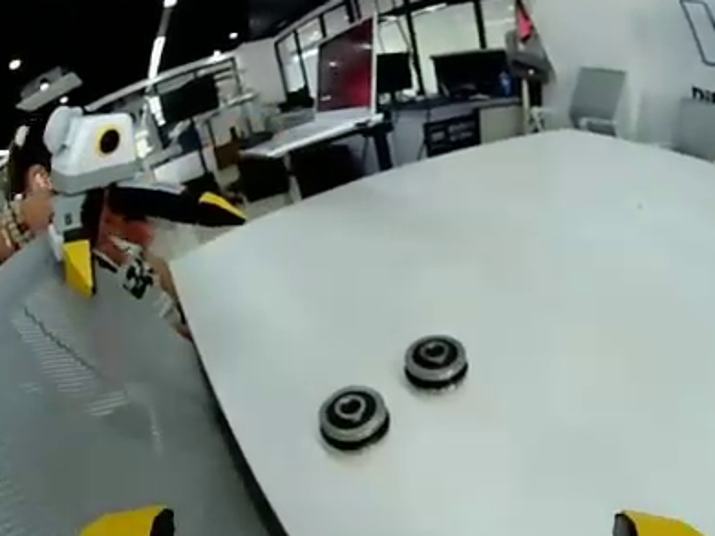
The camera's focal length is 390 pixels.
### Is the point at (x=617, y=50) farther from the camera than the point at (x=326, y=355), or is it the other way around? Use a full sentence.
Between the point at (x=326, y=355) and the point at (x=617, y=50), the one that lies farther from the camera is the point at (x=617, y=50).

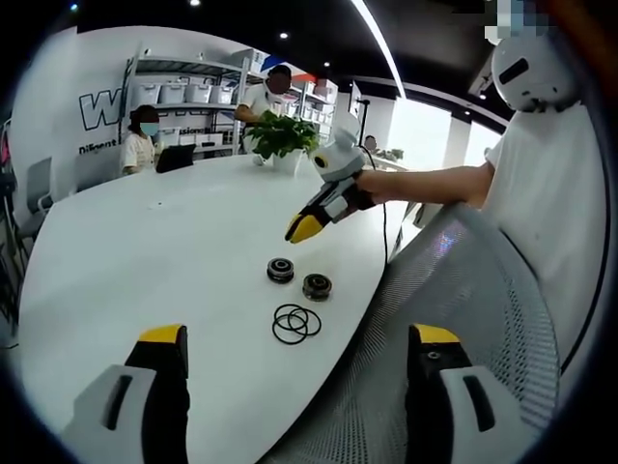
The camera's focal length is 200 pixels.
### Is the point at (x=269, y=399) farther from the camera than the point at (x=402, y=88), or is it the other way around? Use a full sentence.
Between the point at (x=402, y=88) and the point at (x=269, y=399), the one that lies farther from the camera is the point at (x=402, y=88).

